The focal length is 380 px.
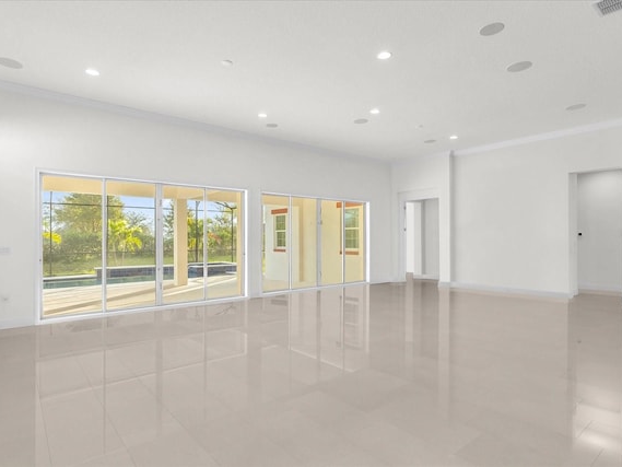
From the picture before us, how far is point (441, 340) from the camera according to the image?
4.99m

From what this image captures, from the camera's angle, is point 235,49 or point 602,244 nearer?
point 235,49

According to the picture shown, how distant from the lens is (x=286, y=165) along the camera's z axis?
924cm

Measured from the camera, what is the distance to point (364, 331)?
216 inches

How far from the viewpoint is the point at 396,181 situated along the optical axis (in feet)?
37.9

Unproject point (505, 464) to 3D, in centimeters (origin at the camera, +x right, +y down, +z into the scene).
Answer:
(115, 136, 228)

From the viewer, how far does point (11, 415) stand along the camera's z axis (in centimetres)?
296

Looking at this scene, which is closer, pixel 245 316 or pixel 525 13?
pixel 525 13

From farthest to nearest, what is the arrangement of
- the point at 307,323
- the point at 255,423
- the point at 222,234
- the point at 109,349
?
the point at 222,234 → the point at 307,323 → the point at 109,349 → the point at 255,423

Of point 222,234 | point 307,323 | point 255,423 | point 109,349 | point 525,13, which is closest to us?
point 255,423

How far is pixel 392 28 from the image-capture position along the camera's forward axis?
14.1ft

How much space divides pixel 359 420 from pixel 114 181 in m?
6.07

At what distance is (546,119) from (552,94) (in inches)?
59.1

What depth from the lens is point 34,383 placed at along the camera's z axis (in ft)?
11.9

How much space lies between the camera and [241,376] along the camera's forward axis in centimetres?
373

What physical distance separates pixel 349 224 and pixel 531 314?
17.9ft

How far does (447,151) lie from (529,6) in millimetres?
6497

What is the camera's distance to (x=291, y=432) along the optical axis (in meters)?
2.67

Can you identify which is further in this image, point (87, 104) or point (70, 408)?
point (87, 104)

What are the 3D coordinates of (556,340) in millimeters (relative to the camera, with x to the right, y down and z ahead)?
(3180, 1386, 4981)

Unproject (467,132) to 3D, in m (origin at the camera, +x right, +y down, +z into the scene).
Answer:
(3.44, -2.22, 8.49)

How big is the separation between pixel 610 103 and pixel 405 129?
139 inches

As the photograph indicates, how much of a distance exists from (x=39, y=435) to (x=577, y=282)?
1076cm
